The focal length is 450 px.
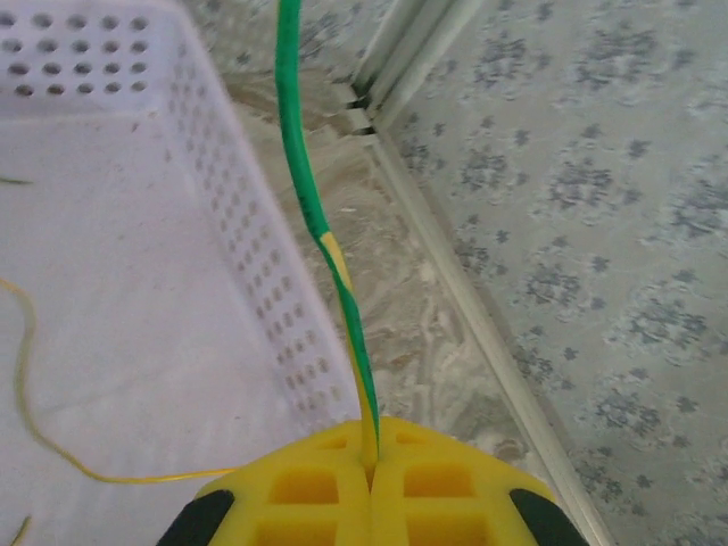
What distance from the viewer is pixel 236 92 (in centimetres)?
33.9

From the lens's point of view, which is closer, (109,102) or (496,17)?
(109,102)

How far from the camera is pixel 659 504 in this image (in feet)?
1.156

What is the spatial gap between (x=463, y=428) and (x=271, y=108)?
283 millimetres

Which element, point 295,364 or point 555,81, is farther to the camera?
point 555,81

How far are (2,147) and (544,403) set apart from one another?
17.48 inches

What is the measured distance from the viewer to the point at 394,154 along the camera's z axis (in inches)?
16.71

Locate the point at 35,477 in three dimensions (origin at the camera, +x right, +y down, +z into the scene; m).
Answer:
(-0.151, 0.093, 0.201)

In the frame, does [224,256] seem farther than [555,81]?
No

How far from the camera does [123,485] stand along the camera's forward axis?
0.705ft

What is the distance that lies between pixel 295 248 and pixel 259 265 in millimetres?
37

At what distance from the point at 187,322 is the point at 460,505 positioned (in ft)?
0.748

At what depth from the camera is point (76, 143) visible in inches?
10.43

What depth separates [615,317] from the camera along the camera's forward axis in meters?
0.335

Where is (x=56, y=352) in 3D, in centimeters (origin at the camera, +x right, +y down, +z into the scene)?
(-15.6, 4.0, 22.2)

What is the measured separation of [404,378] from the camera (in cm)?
31.1

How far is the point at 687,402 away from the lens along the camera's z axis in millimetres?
312
